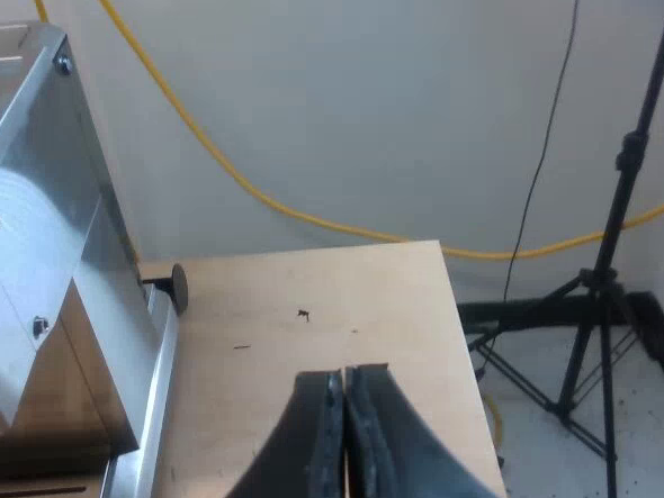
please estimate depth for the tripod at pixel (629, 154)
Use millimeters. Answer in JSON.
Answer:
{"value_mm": 1022}
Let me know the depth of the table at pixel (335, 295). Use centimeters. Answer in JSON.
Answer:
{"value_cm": 73.3}
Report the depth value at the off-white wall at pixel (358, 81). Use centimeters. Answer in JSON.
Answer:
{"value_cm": 120.1}
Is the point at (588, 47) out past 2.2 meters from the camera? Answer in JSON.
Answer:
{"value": false}
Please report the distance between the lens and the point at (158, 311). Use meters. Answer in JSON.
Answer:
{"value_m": 0.642}
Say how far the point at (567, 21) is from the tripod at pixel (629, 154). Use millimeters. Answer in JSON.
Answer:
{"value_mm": 278}
